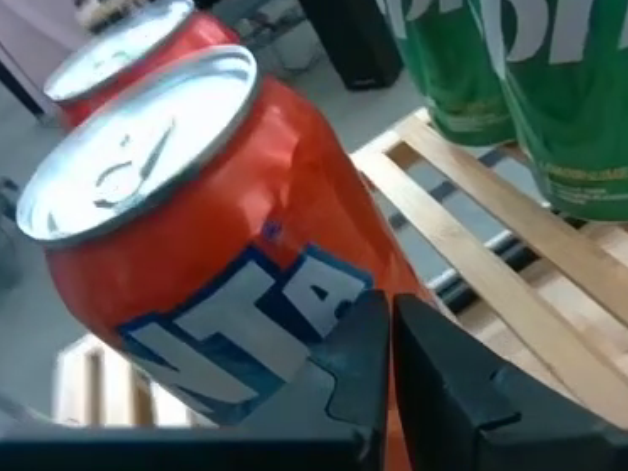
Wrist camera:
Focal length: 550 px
The direct distance between the point at 304,324 and the orange fanta can at pixel 191,232 works out to 29 millimetres.
In this image, the depth of the orange fanta can at pixel 191,232 is roughly 100 millimetres.
From the viewpoint of this photo, the point at 304,324 is 109 millimetres away.
Checking the point at 110,377 against the point at 380,232, the one with less depth is the point at 380,232.
